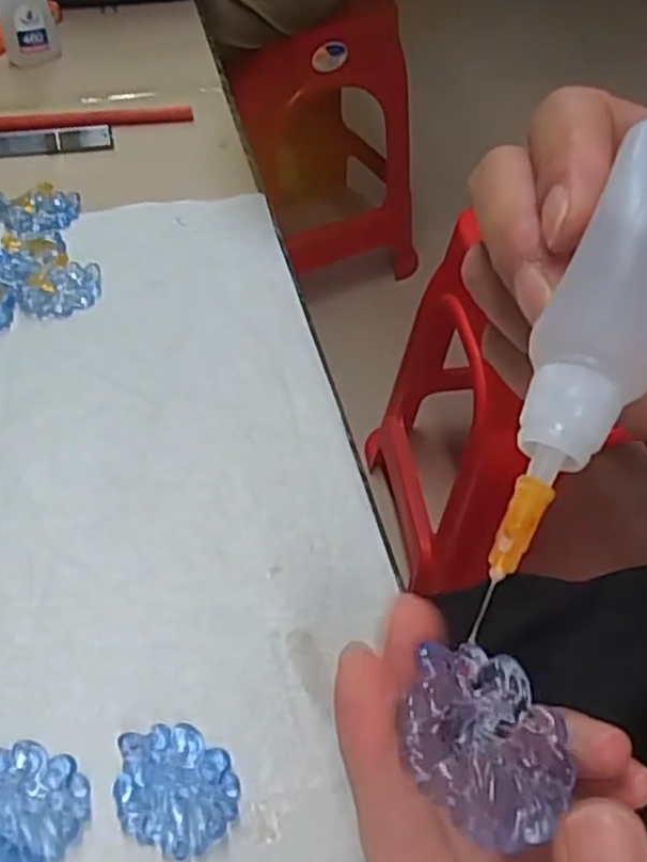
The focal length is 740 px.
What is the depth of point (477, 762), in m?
0.14
